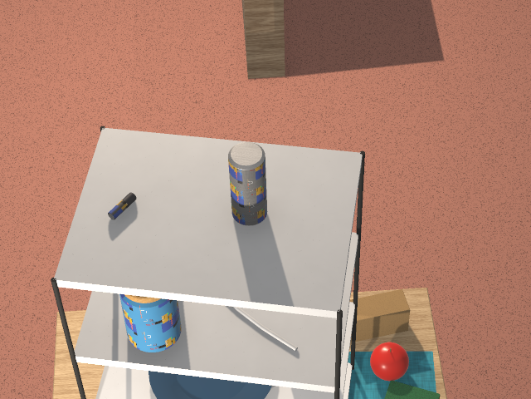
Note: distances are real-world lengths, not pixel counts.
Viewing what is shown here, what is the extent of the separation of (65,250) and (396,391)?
2.616 feet

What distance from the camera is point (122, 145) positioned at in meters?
2.032

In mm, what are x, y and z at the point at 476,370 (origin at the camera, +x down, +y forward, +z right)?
(451, 3404, 558)

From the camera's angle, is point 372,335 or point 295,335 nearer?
point 295,335

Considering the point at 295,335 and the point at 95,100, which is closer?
the point at 295,335

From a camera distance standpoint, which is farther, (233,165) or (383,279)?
(383,279)

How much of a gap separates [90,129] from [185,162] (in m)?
2.050

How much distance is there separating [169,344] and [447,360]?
1.565 metres

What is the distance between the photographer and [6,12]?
436.7cm

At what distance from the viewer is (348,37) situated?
4.242 metres

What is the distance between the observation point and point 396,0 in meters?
4.355

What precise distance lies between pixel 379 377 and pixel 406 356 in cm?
6.5

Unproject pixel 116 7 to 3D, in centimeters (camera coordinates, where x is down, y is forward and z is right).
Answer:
(-64.8, 436.7, -50.5)

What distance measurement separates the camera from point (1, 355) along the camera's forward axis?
3473 mm

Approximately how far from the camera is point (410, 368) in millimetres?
2474

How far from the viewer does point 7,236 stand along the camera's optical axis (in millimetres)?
3738

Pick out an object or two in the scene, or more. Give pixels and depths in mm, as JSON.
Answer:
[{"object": "box", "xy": [382, 315], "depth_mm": 2469}, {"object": "can", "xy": [248, 183], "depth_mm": 1841}]

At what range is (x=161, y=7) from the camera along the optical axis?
4361 millimetres
